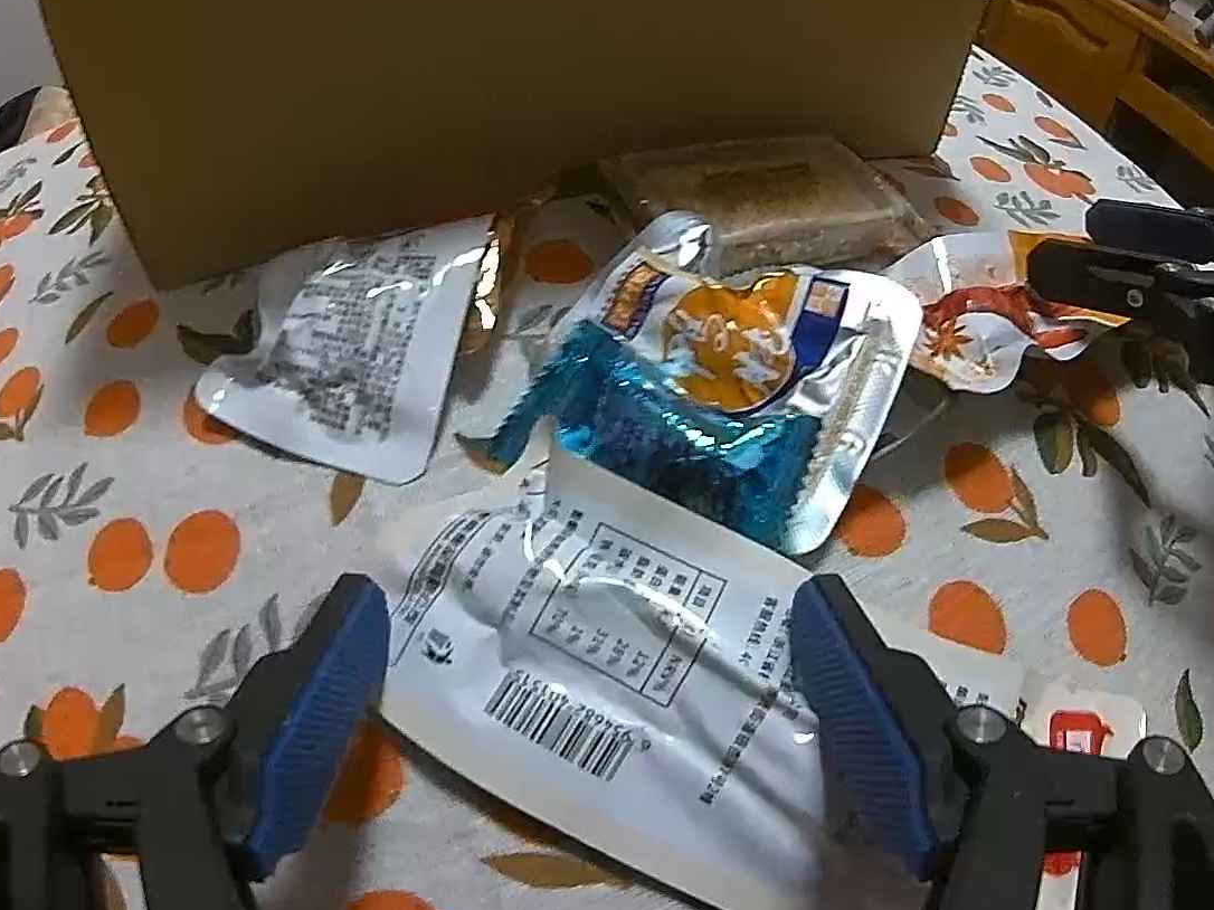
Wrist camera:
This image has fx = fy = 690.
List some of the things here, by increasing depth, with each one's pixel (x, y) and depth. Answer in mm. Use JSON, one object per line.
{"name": "shiny blue candy wrapper", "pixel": [615, 409], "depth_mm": 142}
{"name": "white snack packet", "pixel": [833, 348], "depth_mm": 145}
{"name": "white snack packet", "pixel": [349, 368], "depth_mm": 154}
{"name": "clear plastic food package", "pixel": [812, 200], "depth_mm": 191}

